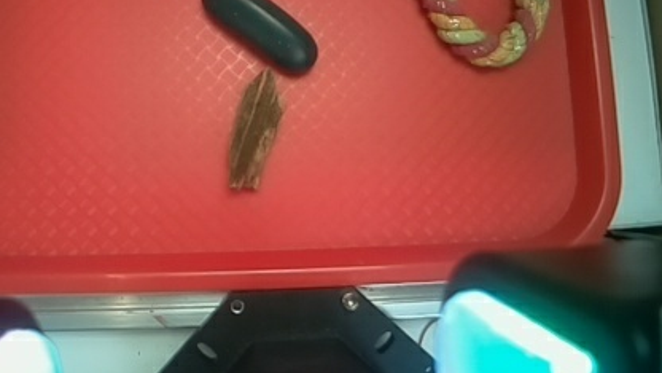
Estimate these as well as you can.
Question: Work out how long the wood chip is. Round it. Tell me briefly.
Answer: Around 0.07 m, longest side.

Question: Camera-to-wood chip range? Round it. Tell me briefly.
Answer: About 0.28 m.

